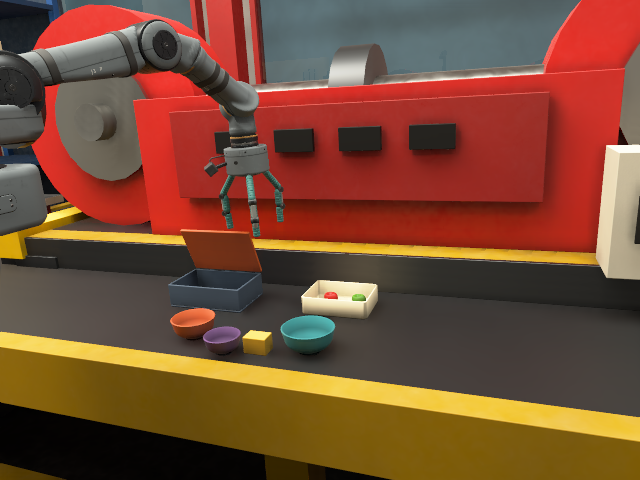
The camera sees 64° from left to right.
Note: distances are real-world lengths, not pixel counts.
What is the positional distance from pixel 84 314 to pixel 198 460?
924 mm

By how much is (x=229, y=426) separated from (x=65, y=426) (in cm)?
161.8

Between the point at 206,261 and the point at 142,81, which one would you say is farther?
the point at 142,81

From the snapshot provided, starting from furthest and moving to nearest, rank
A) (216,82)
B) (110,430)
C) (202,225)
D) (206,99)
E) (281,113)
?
(110,430) > (202,225) > (206,99) > (281,113) > (216,82)

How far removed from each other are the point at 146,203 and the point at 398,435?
49.09 inches

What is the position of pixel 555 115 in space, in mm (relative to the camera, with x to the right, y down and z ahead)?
(541, -286, 1166)

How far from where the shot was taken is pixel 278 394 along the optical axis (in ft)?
2.88

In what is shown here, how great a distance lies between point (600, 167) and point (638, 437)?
0.67 meters

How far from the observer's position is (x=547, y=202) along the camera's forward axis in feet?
4.01

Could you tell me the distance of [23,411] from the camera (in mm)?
2341

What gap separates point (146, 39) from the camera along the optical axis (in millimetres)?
909

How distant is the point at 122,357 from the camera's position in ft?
3.32

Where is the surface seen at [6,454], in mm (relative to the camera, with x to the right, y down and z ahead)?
(-1249, 854, 2020)

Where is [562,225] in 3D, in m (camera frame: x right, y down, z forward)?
(0.585, -0.035, 1.224)

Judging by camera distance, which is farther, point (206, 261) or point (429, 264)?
point (206, 261)

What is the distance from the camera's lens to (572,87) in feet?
3.74

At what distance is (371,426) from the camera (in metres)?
0.83

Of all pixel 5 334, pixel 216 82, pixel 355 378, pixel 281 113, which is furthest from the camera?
pixel 281 113

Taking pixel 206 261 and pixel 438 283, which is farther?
pixel 206 261

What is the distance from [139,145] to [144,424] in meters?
0.97

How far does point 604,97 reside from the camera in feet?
3.69

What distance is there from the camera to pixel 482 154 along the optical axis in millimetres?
1203

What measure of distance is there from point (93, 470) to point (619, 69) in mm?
2102
